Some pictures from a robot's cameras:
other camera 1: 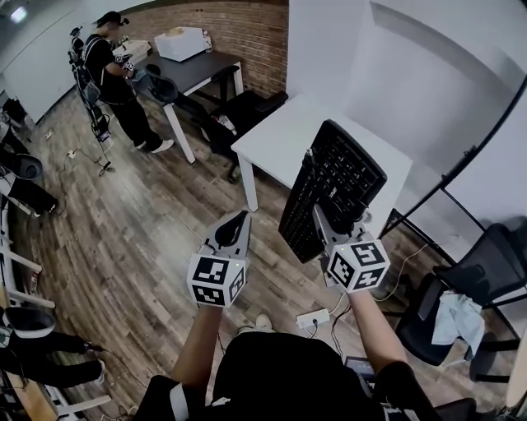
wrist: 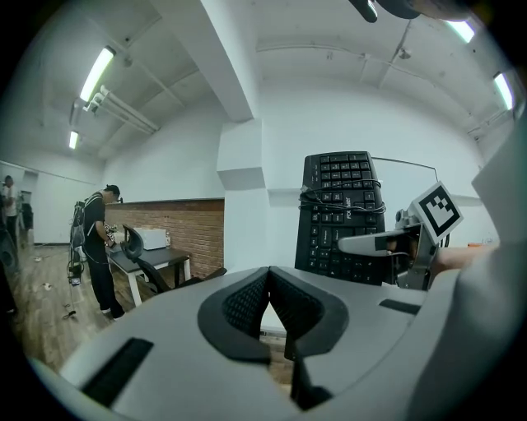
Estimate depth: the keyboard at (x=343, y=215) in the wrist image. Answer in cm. About 19.2 cm.
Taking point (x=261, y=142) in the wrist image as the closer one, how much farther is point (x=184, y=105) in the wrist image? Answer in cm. It's 57.6 cm farther away.
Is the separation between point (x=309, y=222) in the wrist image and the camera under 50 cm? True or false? true
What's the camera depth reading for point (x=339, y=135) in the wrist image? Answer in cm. Estimated at 100.6 cm.
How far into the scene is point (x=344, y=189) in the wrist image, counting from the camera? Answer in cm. 20.1 cm or so.
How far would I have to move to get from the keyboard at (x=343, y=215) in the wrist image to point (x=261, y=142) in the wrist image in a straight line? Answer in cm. They're about 98.2 cm apart.
